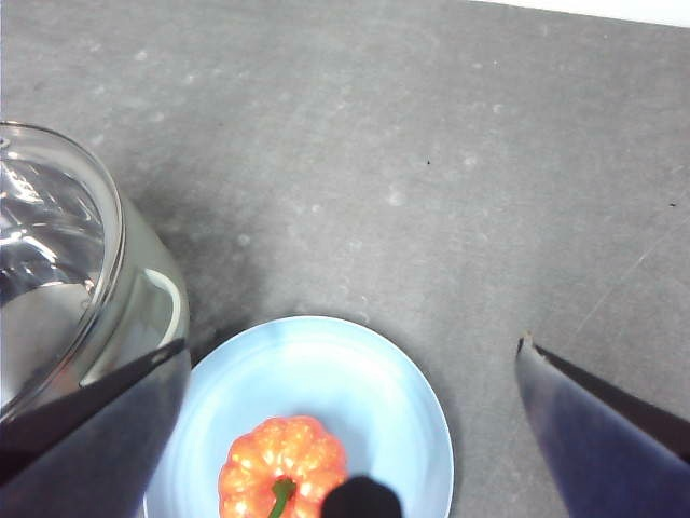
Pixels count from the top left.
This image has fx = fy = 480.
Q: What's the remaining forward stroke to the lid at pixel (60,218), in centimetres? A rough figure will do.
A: About 24 centimetres
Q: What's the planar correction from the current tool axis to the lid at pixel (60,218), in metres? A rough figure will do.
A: 0.22 metres left; 0.03 metres down
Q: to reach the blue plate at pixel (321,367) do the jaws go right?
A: No
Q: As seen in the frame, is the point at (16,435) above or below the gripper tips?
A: Below
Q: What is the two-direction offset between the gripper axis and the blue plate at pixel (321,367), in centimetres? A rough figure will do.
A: 2 centimetres left; 14 centimetres down
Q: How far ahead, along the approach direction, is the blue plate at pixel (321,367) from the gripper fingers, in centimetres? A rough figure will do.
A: About 20 centimetres
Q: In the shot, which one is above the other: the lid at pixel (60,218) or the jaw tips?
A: The lid at pixel (60,218)
